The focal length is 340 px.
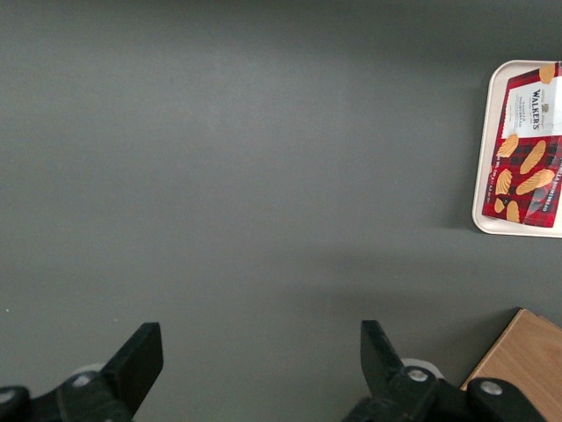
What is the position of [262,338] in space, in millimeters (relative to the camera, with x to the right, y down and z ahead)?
(-38, 217, 604)

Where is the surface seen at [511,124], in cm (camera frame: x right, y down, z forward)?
(33.8, -13.5, 50.2)

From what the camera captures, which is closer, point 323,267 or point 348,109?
point 348,109

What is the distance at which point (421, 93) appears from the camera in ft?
1.726

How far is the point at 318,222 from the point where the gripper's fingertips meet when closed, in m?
0.411

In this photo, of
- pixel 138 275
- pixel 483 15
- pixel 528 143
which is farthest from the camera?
pixel 138 275

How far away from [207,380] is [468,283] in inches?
19.32

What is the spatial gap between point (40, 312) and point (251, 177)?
1.522ft

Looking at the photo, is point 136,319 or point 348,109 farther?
point 136,319

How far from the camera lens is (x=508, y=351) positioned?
1.797 feet

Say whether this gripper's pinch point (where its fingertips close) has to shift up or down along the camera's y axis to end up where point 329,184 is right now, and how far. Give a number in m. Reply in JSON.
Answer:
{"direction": "up", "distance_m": 0.104}

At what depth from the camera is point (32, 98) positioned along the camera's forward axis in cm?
56.1

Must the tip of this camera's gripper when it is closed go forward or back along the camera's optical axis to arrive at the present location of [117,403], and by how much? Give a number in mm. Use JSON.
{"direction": "back", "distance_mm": 78}

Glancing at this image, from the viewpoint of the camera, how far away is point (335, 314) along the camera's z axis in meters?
0.589

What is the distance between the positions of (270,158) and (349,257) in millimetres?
210

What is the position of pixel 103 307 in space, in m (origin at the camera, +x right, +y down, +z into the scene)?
(-0.326, 0.165, 0.612)

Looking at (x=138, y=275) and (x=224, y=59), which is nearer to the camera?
(x=224, y=59)

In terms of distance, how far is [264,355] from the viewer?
1.996ft

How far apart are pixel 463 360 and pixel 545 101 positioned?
0.427m

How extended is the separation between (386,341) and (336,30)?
0.515 meters

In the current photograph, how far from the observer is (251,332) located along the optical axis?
1.979 ft

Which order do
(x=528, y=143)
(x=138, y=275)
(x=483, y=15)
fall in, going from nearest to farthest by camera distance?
(x=528, y=143), (x=483, y=15), (x=138, y=275)

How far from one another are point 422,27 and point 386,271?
38.4cm

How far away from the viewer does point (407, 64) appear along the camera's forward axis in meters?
0.521

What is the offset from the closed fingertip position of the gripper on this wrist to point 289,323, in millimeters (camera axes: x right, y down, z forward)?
(22, 136, 433)

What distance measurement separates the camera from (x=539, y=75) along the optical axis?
0.452 m

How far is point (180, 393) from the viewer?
631 mm
